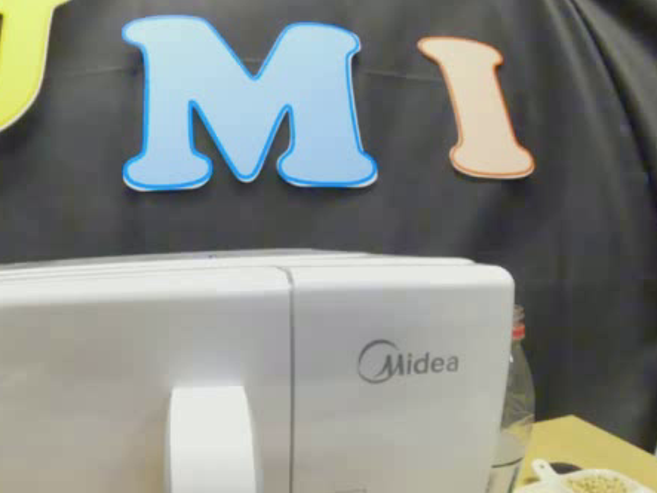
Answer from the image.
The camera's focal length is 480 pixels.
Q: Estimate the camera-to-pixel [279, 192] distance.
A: The camera is separated from pixel [279, 192] by 652mm.
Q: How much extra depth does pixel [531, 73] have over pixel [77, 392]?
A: The extra depth of pixel [531, 73] over pixel [77, 392] is 735mm.
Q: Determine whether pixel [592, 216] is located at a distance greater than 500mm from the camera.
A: yep
